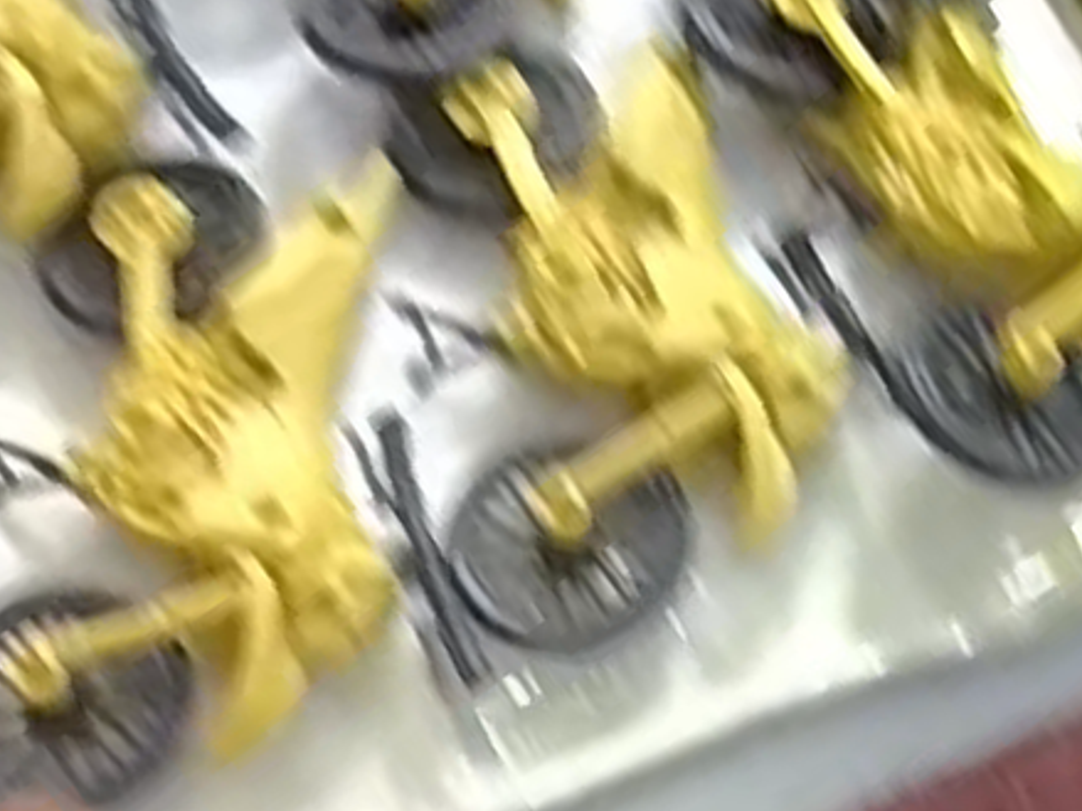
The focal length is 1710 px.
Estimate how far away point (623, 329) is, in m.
0.269
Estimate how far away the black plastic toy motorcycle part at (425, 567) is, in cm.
26.4
